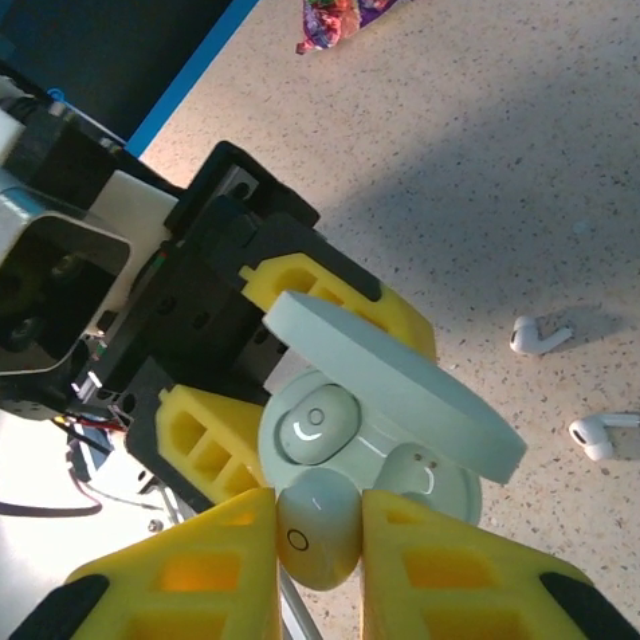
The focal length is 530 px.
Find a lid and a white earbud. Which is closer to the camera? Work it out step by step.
Lid: at (438, 412), depth ≈ 8.9 cm
White earbud: at (527, 341), depth ≈ 29.1 cm
Compare the depths: 8.9 < 29.1
Answer: lid
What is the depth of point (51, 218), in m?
0.106
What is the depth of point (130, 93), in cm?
63.2
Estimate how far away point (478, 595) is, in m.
0.058
